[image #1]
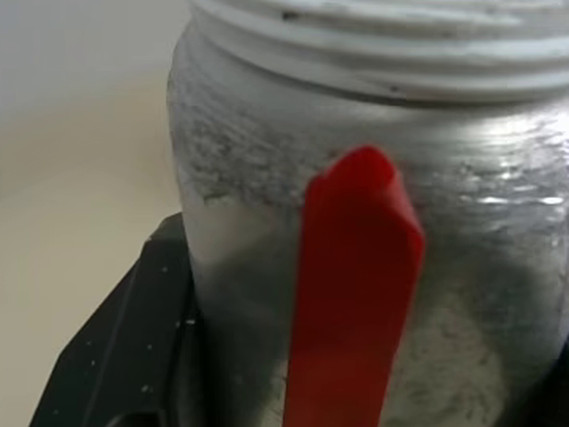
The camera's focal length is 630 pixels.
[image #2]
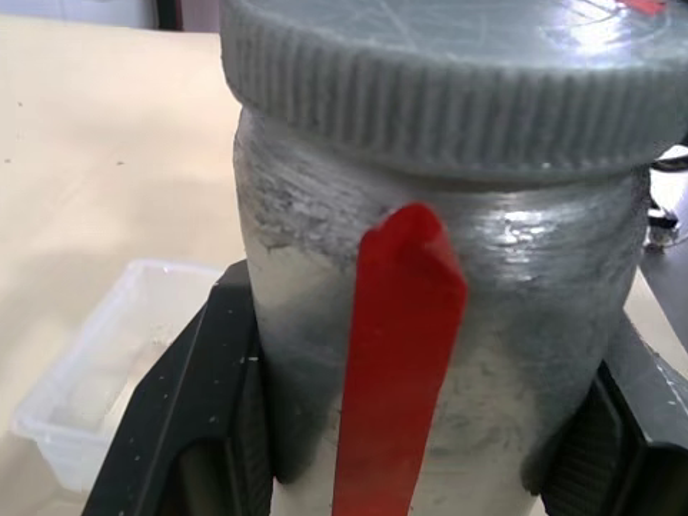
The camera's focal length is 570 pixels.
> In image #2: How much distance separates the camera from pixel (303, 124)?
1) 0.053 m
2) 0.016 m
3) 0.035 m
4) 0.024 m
1)
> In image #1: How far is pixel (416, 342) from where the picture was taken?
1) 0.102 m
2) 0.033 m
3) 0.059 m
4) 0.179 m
3)
